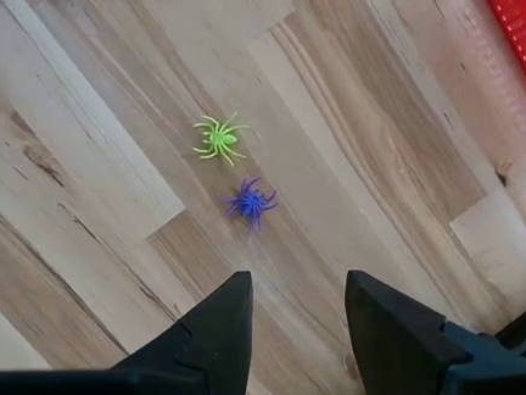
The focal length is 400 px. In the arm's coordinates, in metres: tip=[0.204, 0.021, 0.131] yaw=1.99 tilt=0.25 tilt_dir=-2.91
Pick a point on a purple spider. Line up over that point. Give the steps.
Purple spider: at (251, 201)
Where the gripper would land: (273, 222)
Gap right in the picture ≈ -0.015 m
Gap up in the picture ≈ 0.014 m
Picture right, in the arm's axes = (cos(yaw), sin(yaw)) = (cos(1.99), sin(1.99)) = (-0.407, 0.913)
Picture up, in the arm's axes = (-sin(yaw), cos(yaw)) = (-0.913, -0.407)
Move = gap right × picture right + gap up × picture up = -0.015 × (-0.407, 0.913) + 0.014 × (-0.913, -0.407) = (-0.007, -0.019) m
Goal = tip + move = (0.204, 0.021) + (-0.007, -0.019) = (0.197, 0.002) m
Length of the move = √((-0.007)² + (-0.019)²) = 0.02025 m
Lined up before the move (within 0.02 m)? 0.02025 ≥ 0.02, so no
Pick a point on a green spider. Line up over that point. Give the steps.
Green spider: at (218, 138)
Where the gripper would land: (273, 222)
Gap right in the picture ≈ -0.034 m
Gap up in the picture ≈ 0.054 m
Picture right, in the arm's axes = (cos(yaw), sin(yaw)) = (cos(1.99), sin(1.99)) = (-0.407, 0.913)
Picture up, in the arm's axes = (-sin(yaw), cos(yaw)) = (-0.913, -0.407)
Move = gap right × picture right + gap up × picture up = -0.034 × (-0.407, 0.913) + 0.054 × (-0.913, -0.407) = (-0.035, -0.053) m
Goal = tip + move = (0.204, 0.021) + (-0.035, -0.053) = (0.169, -0.032) m
Length of the move = √((-0.035)² + (-0.053)²) = 0.064 m
Lined up before the move (within 0.02 m)? 0.064 ≥ 0.02, so no
